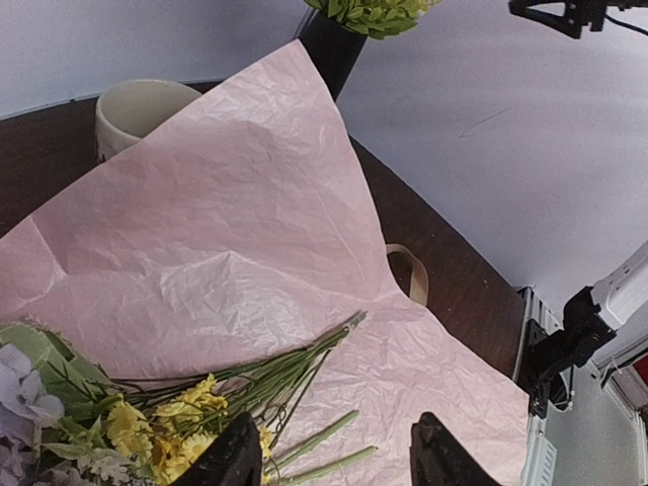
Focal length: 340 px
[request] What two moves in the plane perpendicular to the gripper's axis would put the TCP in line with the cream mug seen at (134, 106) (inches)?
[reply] left by 6.3 inches and up by 3.9 inches
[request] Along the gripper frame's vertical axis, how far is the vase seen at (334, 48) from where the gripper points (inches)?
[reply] up by 6.3 inches
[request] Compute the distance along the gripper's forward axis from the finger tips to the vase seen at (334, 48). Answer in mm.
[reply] approximately 359 millimeters
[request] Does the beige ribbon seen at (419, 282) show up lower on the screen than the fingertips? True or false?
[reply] false
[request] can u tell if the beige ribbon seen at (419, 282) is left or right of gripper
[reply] right
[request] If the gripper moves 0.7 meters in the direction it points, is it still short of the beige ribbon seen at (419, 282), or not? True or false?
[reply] false
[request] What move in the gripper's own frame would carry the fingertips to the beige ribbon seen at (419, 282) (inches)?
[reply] right by 4.4 inches, down by 5.3 inches and forward by 13.0 inches
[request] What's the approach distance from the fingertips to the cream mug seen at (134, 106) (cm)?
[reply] approximately 18.4 centimeters
